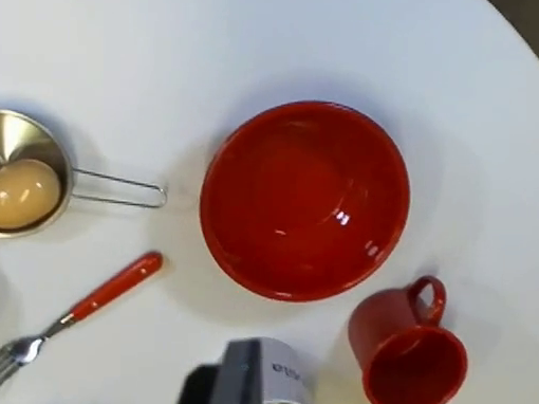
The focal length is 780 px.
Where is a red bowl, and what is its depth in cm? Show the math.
Pixel: (302, 202)
Edge pixels: (200, 201), (409, 201)
Size in pixels = 409 - 200 = 209 px
True size ≈ 16.1 cm
Distance from the camera = focal length · true size / size in pixels = 780 · 16.1 / 209 = 60.1 cm
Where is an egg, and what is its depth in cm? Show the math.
Pixel: (20, 195)
Edge pixels: (1, 169), (36, 224)
Size in pixels = √((36 - 1)² + (224 - 169)²) = 65 px
True size ≈ 4.6 cm
Distance from the camera = focal length · true size / size in pixels = 780 · 4.6 / 65 = 55.2 cm
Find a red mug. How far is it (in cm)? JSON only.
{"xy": [408, 356], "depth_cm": 67.5}
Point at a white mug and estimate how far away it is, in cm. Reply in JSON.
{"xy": [287, 399], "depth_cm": 62.7}
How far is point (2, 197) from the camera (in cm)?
56.2
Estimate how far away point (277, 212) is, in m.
0.638
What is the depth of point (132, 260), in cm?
63.9
